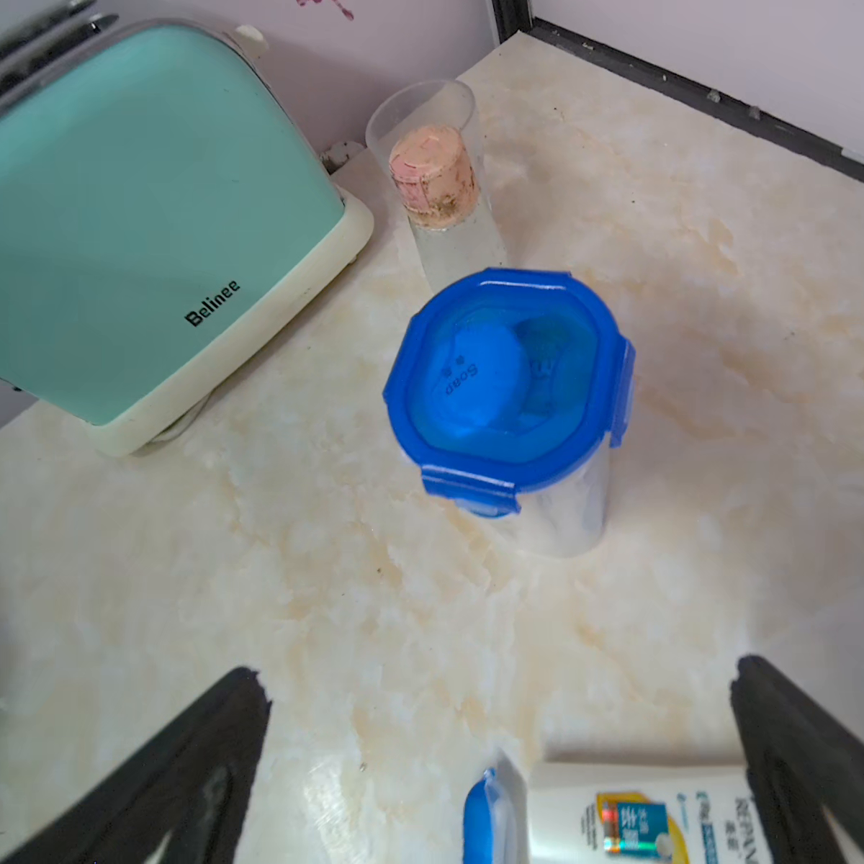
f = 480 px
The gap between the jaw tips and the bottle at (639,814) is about 166 millimeters.
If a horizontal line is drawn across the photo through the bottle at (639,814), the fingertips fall above it.
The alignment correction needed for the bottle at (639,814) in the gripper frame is 59 millimeters right and 146 millimeters down.
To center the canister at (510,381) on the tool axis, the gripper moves 3 millimeters right and 23 millimeters up.
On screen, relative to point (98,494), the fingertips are lower.
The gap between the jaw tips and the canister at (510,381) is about 95 millimeters.
